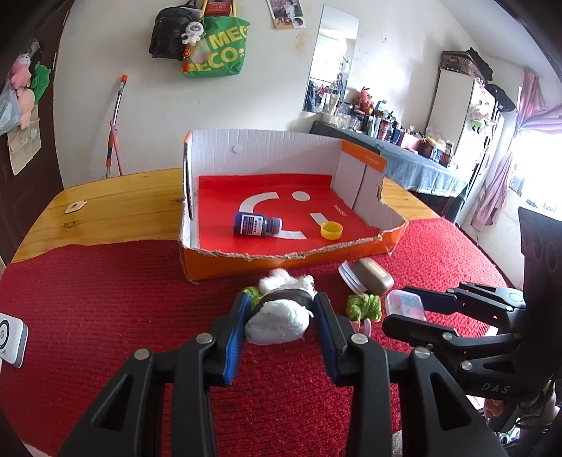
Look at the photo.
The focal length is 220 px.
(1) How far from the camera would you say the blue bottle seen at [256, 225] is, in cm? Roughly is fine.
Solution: About 26 cm.
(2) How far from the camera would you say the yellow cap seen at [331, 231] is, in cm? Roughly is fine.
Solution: About 30 cm.
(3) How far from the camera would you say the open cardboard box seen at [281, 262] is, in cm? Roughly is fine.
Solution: About 20 cm.
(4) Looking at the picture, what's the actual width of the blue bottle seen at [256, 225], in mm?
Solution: About 27 mm.
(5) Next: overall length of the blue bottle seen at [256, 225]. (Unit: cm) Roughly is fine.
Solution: About 6 cm.
